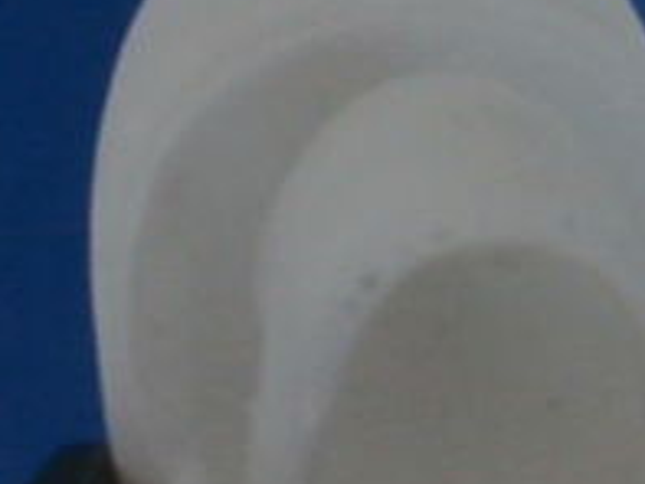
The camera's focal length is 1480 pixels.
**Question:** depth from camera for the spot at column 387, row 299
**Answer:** 0.109 metres

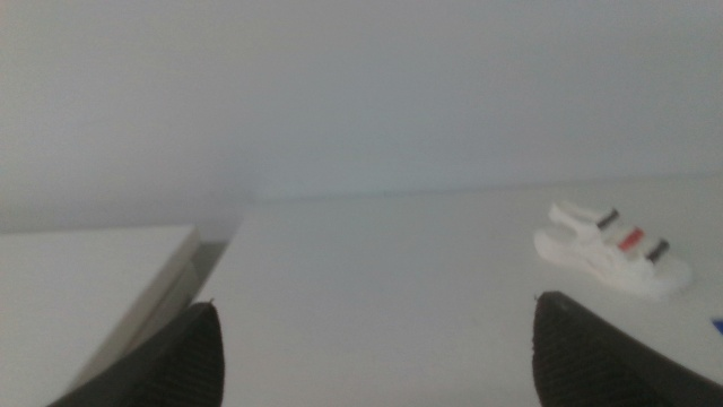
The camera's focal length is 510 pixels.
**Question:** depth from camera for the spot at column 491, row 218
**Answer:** 0.558 metres

